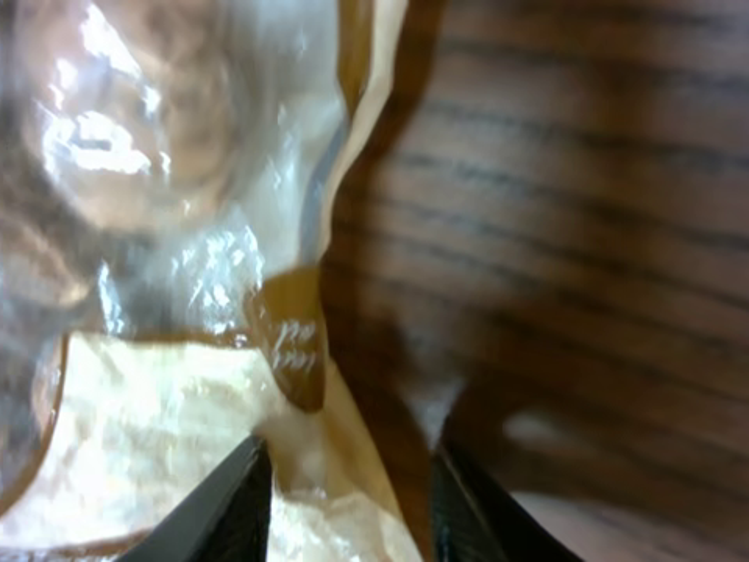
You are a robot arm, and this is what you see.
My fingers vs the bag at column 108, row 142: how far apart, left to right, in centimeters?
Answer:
left by 4.8 cm
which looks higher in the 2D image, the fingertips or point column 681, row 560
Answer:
the fingertips
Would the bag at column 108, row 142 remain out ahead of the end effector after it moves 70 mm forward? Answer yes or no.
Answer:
no
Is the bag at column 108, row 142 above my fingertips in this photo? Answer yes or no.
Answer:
yes
